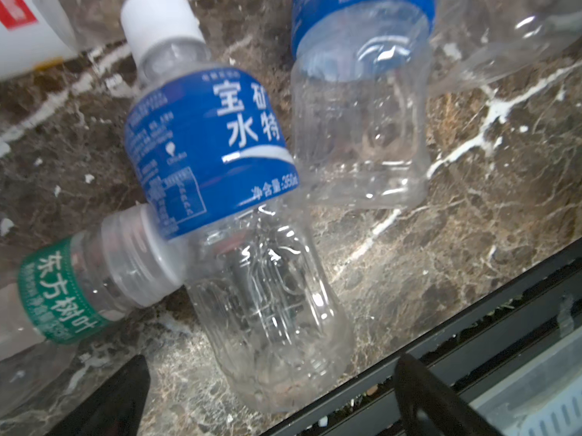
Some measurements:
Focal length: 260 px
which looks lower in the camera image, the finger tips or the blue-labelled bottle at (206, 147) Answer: The finger tips
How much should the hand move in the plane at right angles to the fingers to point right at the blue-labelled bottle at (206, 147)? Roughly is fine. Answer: Left 0.02 metres; up 0.07 metres
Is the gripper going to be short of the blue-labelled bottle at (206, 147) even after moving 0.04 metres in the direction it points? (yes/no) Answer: No
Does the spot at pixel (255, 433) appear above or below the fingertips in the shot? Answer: Below
